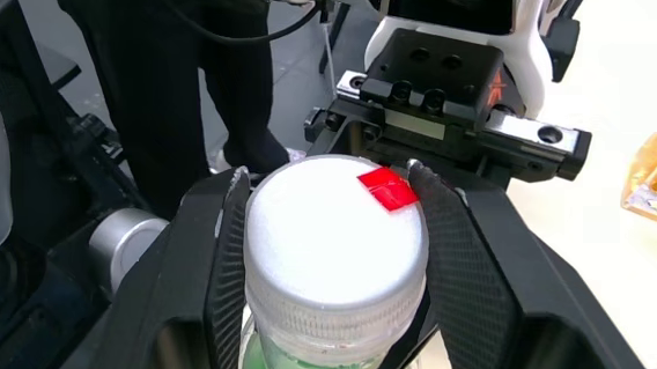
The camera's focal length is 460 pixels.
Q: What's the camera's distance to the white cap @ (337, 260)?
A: Looks like 83 millimeters.
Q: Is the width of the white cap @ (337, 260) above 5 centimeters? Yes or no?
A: no
